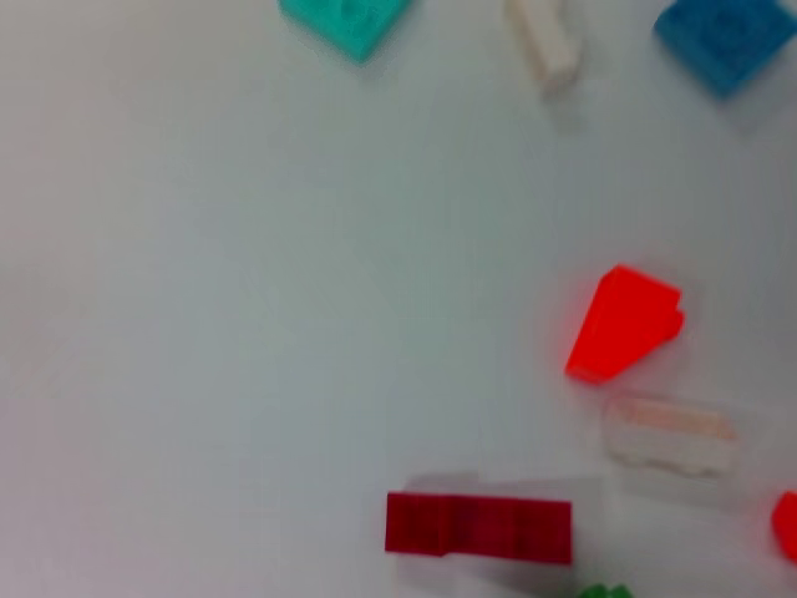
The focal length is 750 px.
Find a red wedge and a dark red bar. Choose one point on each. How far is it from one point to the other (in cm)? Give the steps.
Red wedge: at (622, 325), depth: about 20.2 cm
Dark red bar: at (480, 525), depth: about 19.7 cm
Difference in the image plane: about 6.4 cm
Depth difference = 20.2 - 19.7 = 0.5 cm
Total distance = sqrt(difference in the image plane^2 + depth difference^2) = sqrt(6.4^2 + 0.5^2) = 6.4 cm
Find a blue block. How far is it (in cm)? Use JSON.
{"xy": [730, 42], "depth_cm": 22.7}
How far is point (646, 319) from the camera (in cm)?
20.2
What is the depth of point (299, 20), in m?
0.237
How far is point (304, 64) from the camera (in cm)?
23.6
